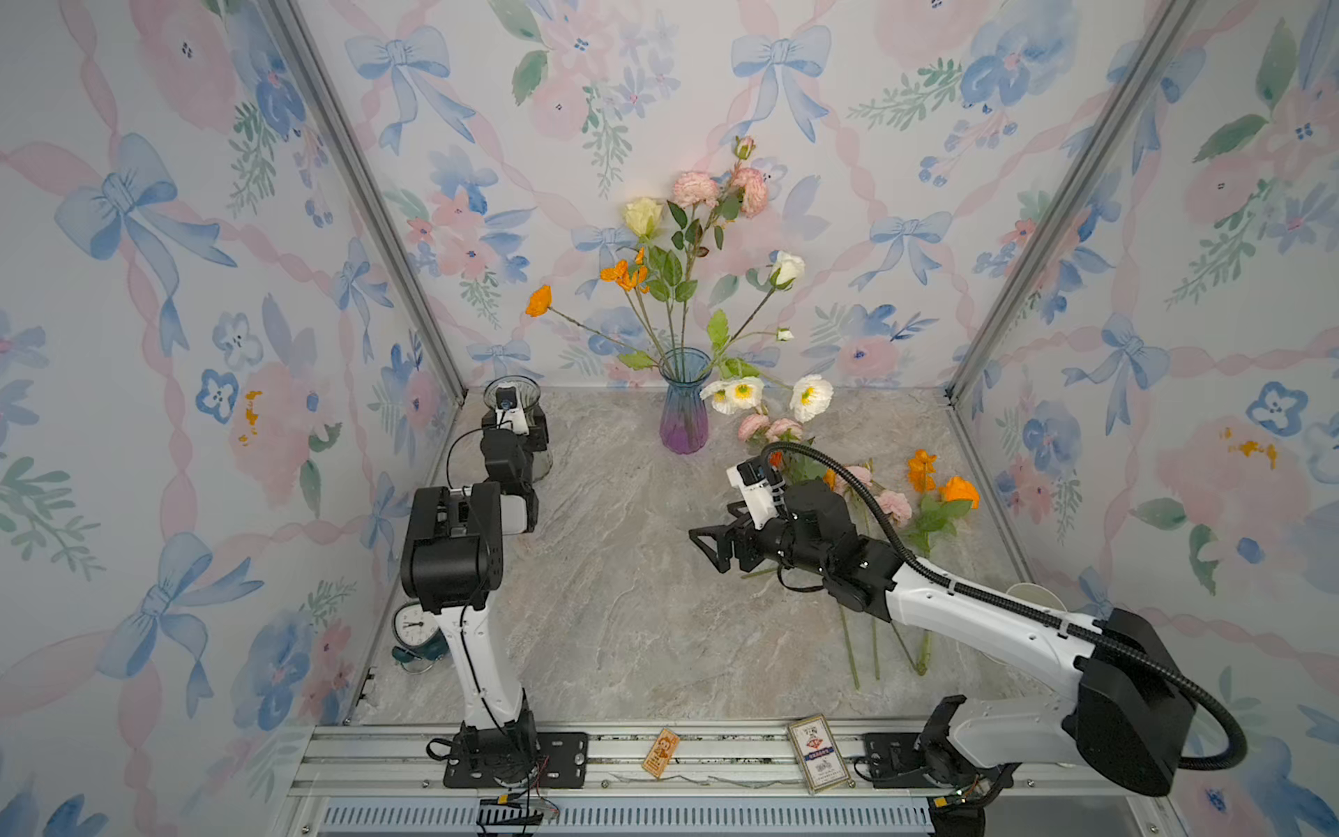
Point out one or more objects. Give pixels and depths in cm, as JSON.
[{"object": "white rose bud stem", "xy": [787, 268], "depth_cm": 83.1}, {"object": "blue purple glass vase", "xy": [685, 423], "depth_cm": 108.8}, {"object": "pink rose stem", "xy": [699, 209], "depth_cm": 91.4}, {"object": "small white flower spray", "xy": [741, 385], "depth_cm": 68.6}, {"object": "yellow rose stem", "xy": [644, 218], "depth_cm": 89.2}, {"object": "aluminium rail frame", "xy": [600, 780], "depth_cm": 74.4}]
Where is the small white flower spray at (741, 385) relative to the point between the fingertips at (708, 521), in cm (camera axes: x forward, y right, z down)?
-10.0, 3.7, -19.4
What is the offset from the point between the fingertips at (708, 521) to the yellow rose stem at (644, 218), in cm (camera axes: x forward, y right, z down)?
10.6, -10.5, -50.3
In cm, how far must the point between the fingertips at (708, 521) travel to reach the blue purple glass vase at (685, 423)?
34.3
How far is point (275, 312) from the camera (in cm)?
69.9
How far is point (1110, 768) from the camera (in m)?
0.444
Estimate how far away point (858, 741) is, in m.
0.787
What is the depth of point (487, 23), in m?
0.731
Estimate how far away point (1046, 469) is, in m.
0.977
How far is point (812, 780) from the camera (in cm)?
72.9
